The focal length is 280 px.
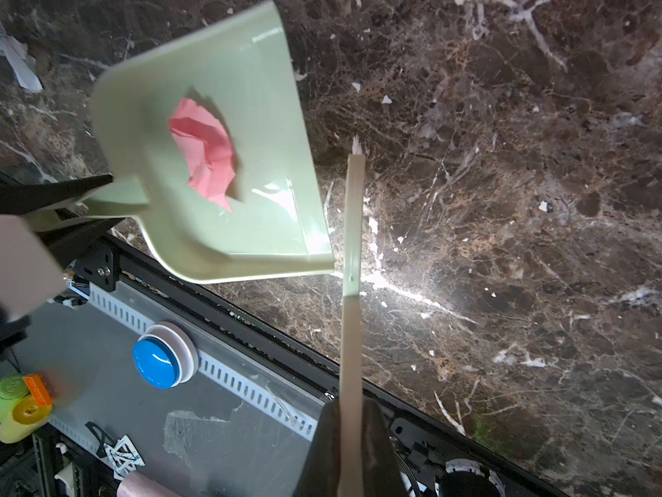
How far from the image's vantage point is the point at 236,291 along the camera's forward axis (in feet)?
1.14

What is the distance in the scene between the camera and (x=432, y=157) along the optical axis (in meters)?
0.23

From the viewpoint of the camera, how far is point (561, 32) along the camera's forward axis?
18.5 cm

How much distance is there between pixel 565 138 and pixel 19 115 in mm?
616

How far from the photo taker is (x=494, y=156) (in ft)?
0.71

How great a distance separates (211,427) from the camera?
1.413 feet

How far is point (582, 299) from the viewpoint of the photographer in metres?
0.22

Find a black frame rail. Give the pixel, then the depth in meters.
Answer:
[255, 327], 0.356 meters

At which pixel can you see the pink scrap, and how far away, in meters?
(207, 158), 0.187 meters

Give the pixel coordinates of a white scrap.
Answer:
(10, 51)

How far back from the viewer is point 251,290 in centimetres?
33.7

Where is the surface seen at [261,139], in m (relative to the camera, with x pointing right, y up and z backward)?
(-0.042, 0.061, -0.174)

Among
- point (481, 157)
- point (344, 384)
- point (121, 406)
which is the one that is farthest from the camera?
point (121, 406)

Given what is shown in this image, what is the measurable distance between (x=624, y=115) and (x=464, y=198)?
0.365ft

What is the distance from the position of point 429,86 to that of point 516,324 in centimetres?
20.6

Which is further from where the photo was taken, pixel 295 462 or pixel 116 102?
pixel 295 462

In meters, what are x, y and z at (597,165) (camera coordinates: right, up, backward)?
(0.195, 0.057, -0.194)

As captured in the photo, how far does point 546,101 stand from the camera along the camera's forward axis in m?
0.20

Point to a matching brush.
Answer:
(351,259)

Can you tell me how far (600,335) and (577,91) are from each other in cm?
18.2

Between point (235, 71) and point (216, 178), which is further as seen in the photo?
point (216, 178)
